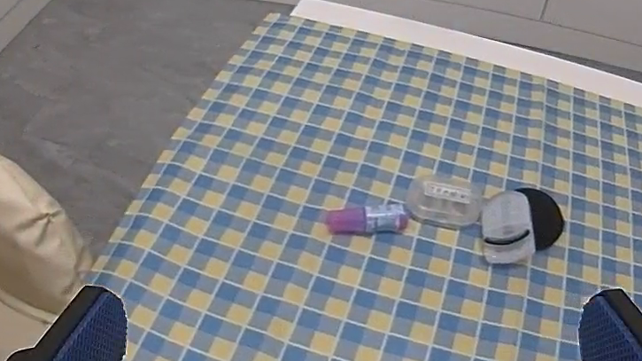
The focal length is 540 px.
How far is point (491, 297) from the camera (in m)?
0.364
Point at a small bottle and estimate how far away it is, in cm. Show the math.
Location: (390, 216)
Endpoints: (324, 223), (408, 215)
Size in pixels = √((408 − 324)² + (223 − 215)²) = 84 px
True size ≈ 6.0 cm
Depth = focal length × true size / size in pixels = 540 × 6.0 / 84 = 38.6 cm
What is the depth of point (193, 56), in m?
1.252
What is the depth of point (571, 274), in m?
0.380
